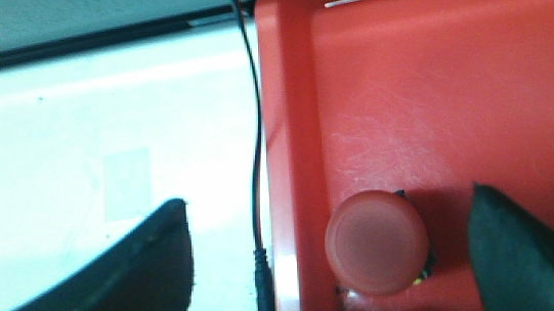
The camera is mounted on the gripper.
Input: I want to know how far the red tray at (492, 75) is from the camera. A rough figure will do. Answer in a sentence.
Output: Relative to the camera, the red tray at (492, 75) sits at a depth of 26 cm.
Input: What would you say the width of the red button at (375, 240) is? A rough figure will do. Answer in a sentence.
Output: The width of the red button at (375, 240) is 4 cm.
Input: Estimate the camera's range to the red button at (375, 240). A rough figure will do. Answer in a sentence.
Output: The distance between the lens and the red button at (375, 240) is 19 cm.
